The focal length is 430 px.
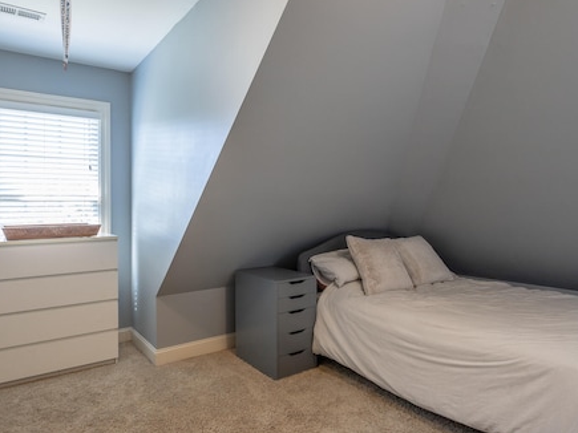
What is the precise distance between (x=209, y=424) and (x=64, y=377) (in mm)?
1268

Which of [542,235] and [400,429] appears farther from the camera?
[542,235]

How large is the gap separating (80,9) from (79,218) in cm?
160

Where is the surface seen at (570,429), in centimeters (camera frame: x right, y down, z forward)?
(112, 84, 163)

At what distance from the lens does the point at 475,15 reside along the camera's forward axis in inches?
89.7

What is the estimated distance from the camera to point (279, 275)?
10.00 feet

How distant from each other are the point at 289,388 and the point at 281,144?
1.52m

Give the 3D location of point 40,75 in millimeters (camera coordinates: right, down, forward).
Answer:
(-1855, -1057, 3284)

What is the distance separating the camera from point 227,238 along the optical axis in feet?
9.75

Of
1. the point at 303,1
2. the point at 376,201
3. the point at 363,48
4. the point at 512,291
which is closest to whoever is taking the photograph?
the point at 303,1

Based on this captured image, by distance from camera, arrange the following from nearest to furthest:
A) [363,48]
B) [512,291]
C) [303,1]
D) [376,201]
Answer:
[303,1], [363,48], [512,291], [376,201]

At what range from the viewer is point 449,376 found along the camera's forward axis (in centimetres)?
210

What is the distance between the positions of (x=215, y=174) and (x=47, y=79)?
1.83 metres

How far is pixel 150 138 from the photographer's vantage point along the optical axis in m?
3.25

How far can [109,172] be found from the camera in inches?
141

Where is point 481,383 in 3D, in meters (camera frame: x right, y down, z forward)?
(0.91, 0.79, 1.98)

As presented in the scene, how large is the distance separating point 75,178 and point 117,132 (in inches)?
20.2

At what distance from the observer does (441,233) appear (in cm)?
369

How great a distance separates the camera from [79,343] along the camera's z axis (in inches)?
118

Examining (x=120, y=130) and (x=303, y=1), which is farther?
(x=120, y=130)

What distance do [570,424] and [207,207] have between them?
6.87 feet

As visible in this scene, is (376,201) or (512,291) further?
(376,201)

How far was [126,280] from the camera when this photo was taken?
3.63m
